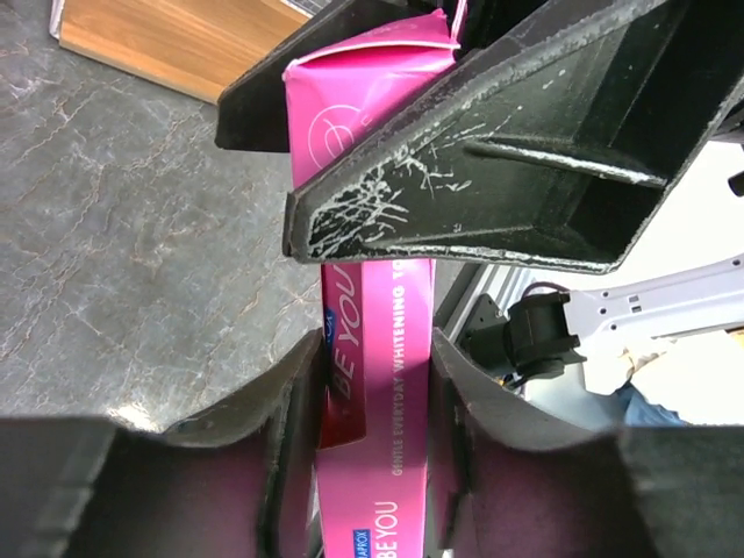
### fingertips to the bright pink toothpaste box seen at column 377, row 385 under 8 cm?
yes

